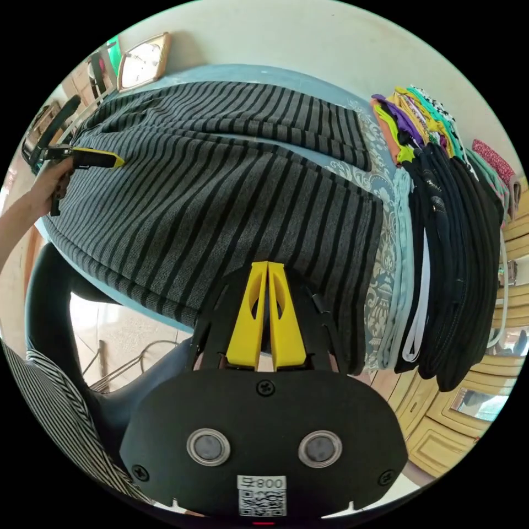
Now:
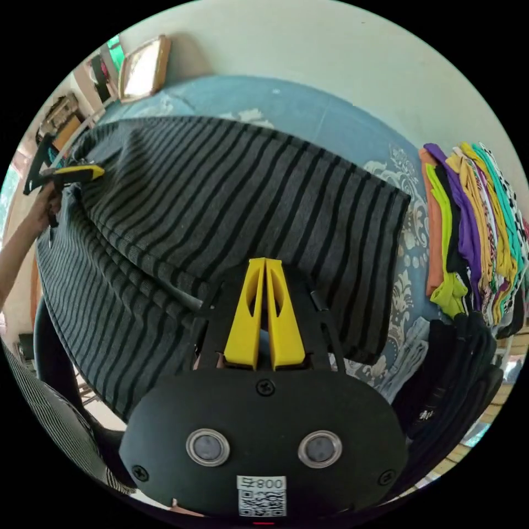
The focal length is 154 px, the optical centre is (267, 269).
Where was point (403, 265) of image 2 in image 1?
[371, 146]
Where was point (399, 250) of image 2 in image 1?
[365, 139]
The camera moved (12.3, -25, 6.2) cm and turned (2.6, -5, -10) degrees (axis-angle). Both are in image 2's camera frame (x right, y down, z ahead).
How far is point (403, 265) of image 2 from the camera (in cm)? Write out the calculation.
In image 1: (371, 146)
Lens distortion: too large to triangulate
Depth by eye ≈ 19.7 cm
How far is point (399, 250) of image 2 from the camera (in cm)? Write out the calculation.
In image 1: (365, 139)
Lens distortion: too large to triangulate
Depth by eye ≈ 20.0 cm
